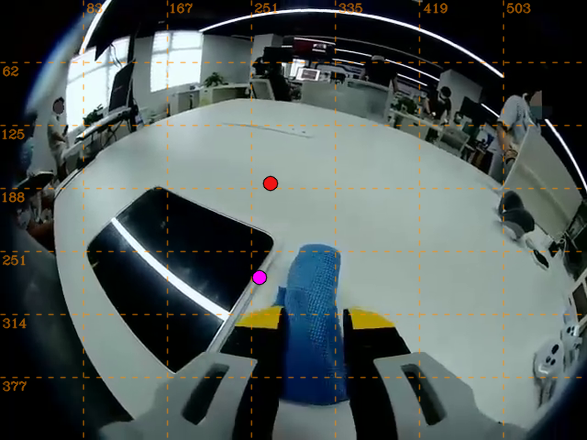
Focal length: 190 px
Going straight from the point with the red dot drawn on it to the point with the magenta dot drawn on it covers 156mm.
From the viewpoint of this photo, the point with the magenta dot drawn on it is 156mm away.
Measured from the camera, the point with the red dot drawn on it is 272mm away.
